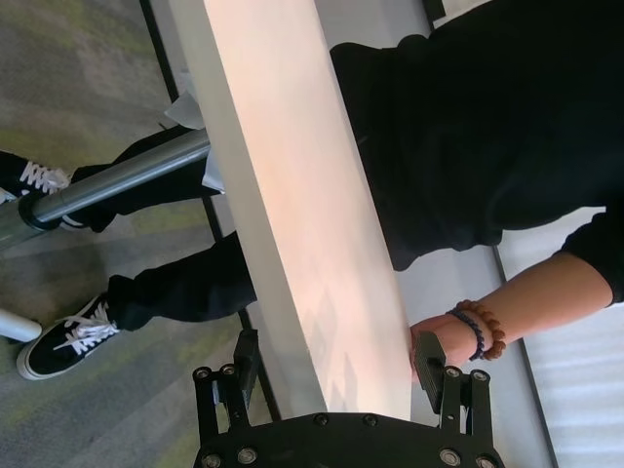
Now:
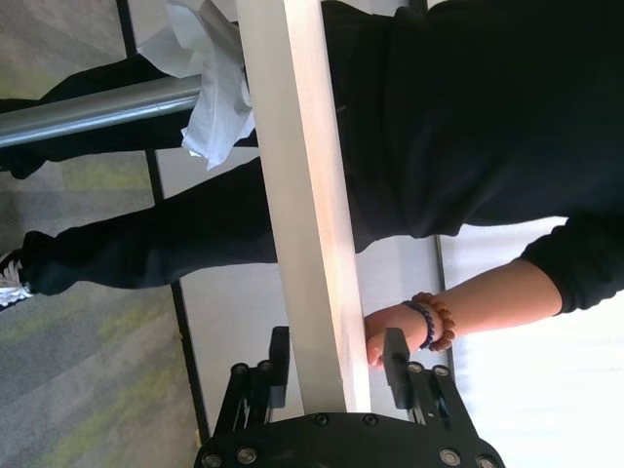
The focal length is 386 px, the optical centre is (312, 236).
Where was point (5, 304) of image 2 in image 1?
[99, 340]
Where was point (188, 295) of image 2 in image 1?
[254, 318]
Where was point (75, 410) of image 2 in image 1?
[167, 432]
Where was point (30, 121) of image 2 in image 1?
[95, 185]
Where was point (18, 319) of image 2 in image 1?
[110, 352]
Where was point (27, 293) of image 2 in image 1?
[115, 329]
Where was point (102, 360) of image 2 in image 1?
[185, 384]
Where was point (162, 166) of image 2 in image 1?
[216, 201]
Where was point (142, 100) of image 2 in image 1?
[175, 154]
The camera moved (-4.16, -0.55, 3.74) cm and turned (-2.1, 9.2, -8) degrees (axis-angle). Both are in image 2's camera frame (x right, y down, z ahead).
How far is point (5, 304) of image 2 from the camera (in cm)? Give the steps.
Same point in image 1: (99, 340)
Lens distortion: small
Corrected for the turn = (99, 340) rotated by (2.1, -9.2, 8) degrees = (-2, 298)
Parallax in x = -2 − 5 = -7 px, too small to triangulate
Depth by eye ≈ 76.3 cm
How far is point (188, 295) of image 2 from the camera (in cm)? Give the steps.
Same point in image 1: (254, 318)
Lens distortion: small
Corrected for the turn = (254, 318) rotated by (2.1, -9.2, 8) degrees = (179, 293)
Parallax in x = 179 − 188 = -9 px, too small to triangulate
Depth by eye ≈ 147.9 cm
